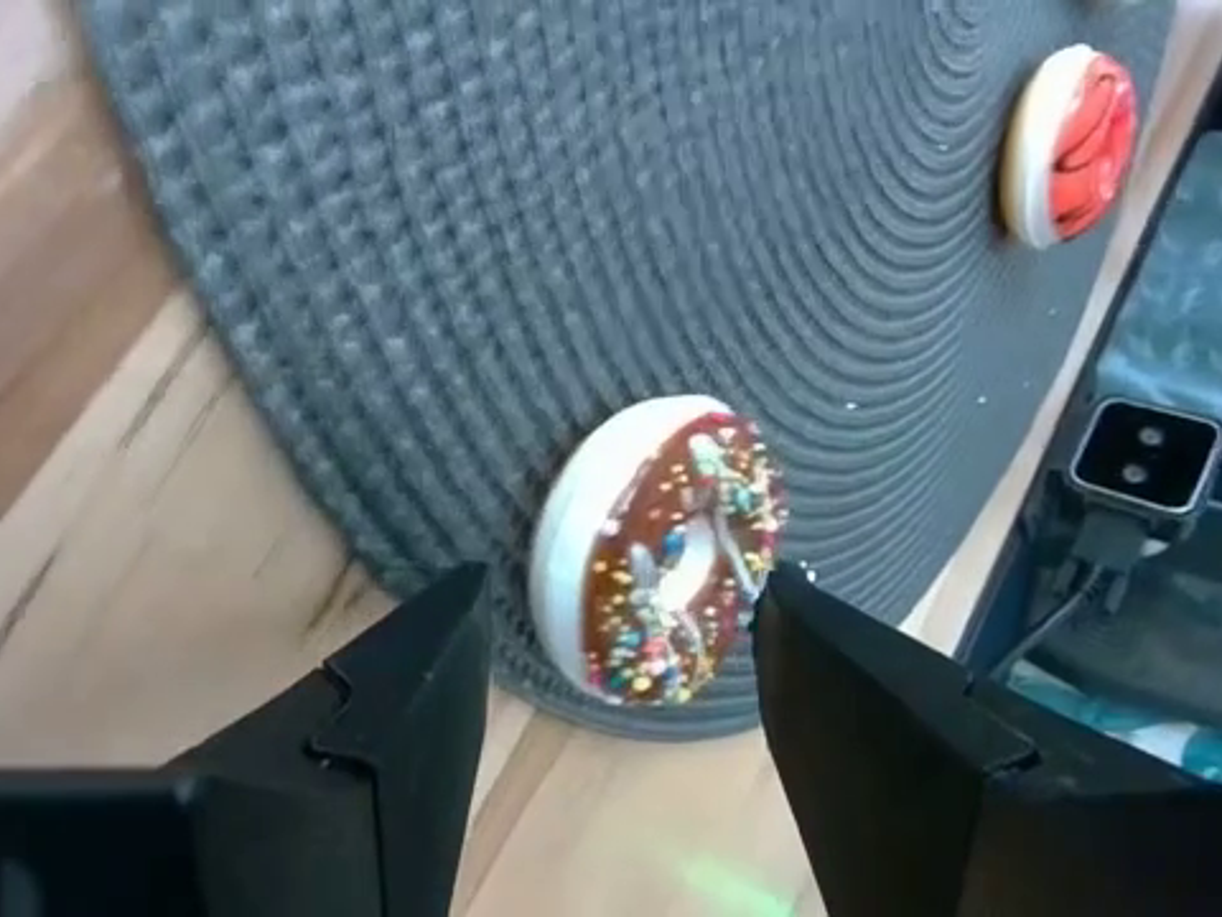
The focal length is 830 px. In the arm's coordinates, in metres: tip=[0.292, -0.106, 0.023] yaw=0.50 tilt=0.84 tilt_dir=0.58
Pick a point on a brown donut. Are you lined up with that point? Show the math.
Brown donut: at (660, 584)
Where the gripper would land if it went straight down: (612, 602)
Gap right in the picture ≈ 0.009 m
Gap up in the picture ≈ 0.000 m
Picture right, in the arm's axes = (cos(yaw), sin(yaw)) = (cos(0.50), sin(0.50)) = (0.878, 0.479)
Picture up, in the arm's axes = (-sin(yaw), cos(yaw)) = (-0.479, 0.878)
Move = gap right × picture right + gap up × picture up = 0.009 × (0.878, 0.479) + 0.000 × (-0.479, 0.878) = (0.008, 0.004) m
New position = tip + move = (0.292, -0.106) + (0.008, 0.004) = (0.300, -0.102) m
Distance to move = √(0.008² + 0.004²) = 0.009 m
Lined up (within 0.02 m)? 0.009 < 0.02, so yes
